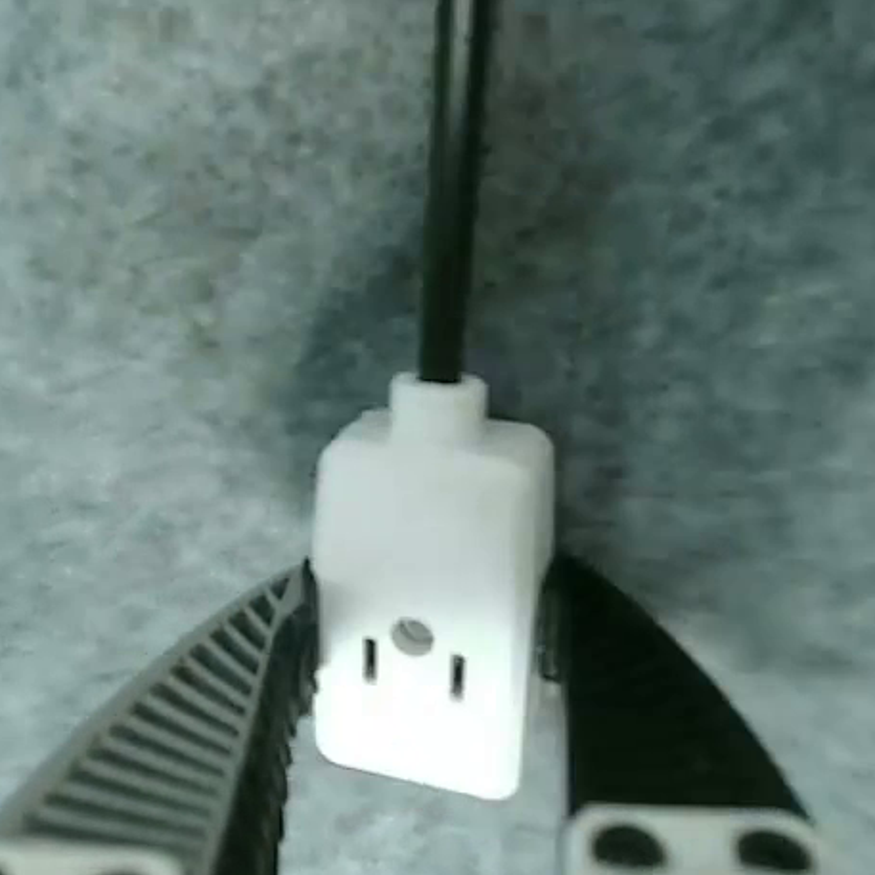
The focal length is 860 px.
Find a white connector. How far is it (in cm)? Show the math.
Location: (433, 537)
Endpoints: (314, 575), (537, 592)
Size in the image = sqrt((537 - 314)^2 + (592 - 575)^2) = 224 px
Real size: about 3.1 cm
Depth = focal length * real size / size in the image = 860 * 3.1 / 224 = 11.9 cm
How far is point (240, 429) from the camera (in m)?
0.148
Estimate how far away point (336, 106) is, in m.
0.124
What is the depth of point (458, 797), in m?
0.156
